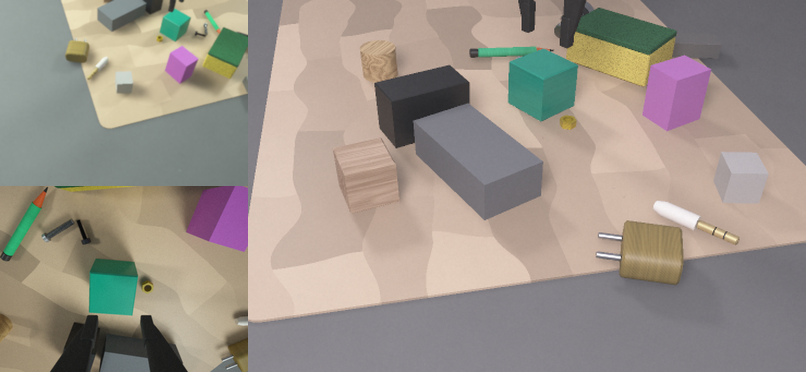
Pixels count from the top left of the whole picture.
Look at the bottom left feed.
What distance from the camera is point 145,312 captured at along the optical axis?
217mm

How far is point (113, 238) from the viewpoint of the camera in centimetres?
17.8

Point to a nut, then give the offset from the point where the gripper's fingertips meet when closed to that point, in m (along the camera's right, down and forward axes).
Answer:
[148, 290], offset (0.033, -0.019, 0.066)

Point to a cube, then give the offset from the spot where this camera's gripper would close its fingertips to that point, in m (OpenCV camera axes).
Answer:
(112,286), offset (-0.007, -0.025, 0.019)

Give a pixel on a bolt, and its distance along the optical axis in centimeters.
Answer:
(83, 233), 16.9 centimeters

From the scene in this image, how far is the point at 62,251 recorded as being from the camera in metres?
0.18

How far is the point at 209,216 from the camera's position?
140mm

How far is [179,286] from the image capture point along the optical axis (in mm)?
203

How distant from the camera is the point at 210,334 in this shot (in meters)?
0.23

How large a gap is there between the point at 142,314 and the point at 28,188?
0.18 metres

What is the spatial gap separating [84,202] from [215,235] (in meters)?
0.12

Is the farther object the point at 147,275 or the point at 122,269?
the point at 147,275

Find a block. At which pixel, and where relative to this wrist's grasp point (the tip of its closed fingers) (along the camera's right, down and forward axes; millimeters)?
(222, 217), offset (77, -78, -9)

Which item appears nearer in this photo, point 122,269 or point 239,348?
point 122,269

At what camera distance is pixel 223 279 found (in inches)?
7.88

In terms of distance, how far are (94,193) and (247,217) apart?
13.0cm

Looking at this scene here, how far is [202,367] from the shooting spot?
260 mm

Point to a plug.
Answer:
(238, 355)

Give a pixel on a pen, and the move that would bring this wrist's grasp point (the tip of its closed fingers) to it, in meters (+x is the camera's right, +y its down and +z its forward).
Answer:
[23, 227], offset (-0.094, -0.082, 0.029)

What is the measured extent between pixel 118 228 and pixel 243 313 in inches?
7.69

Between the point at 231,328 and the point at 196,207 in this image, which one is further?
the point at 231,328

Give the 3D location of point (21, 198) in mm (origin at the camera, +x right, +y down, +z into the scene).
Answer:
(-98, -77, 161)

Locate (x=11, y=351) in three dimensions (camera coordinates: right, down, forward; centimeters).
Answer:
(-15.9, 10.2, 23.7)
